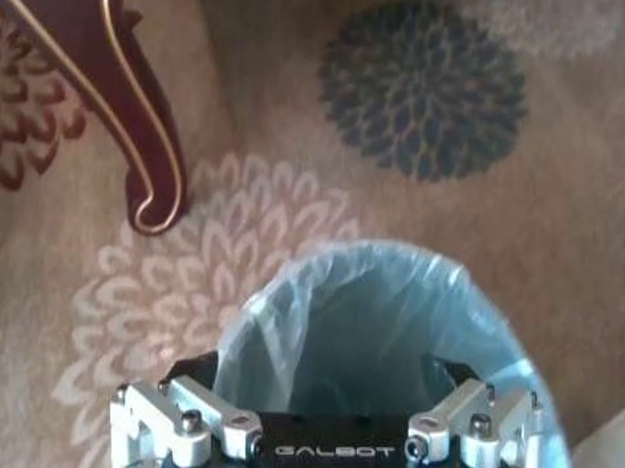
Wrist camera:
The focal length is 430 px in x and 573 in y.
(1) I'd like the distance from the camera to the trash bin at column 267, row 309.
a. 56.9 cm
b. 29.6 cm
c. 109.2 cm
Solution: b
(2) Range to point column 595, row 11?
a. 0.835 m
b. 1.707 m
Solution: a
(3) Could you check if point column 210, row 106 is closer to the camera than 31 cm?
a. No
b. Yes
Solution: a
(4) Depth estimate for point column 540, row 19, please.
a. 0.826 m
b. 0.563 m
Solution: a
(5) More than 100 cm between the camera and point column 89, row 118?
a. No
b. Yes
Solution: a
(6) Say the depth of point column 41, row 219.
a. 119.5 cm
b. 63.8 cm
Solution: b
